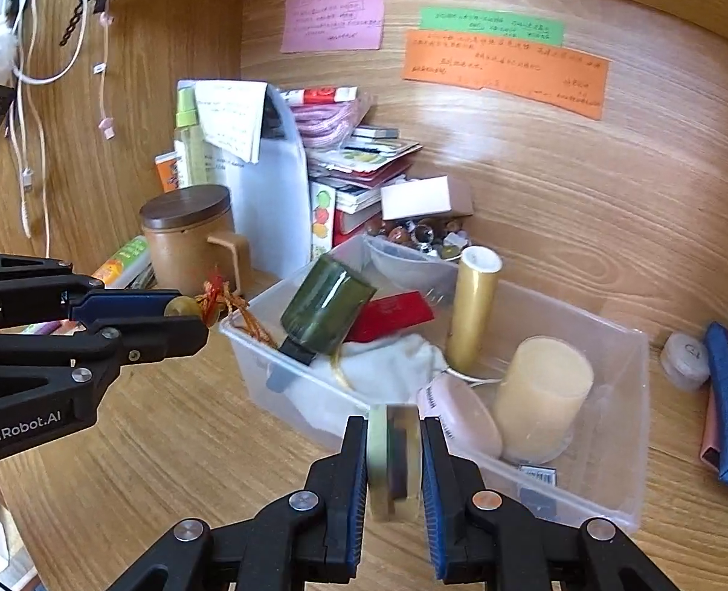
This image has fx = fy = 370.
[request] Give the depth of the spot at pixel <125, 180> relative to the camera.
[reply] about 15.1 inches
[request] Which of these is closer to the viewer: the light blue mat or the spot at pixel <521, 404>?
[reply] I don't see any light blue mat in this image.
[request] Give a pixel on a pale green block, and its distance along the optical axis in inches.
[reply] <393, 462>, 3.7 inches
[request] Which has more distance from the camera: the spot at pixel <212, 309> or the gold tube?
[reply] the gold tube
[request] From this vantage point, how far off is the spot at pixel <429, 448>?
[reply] about 3.7 inches
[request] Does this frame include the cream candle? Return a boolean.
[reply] true
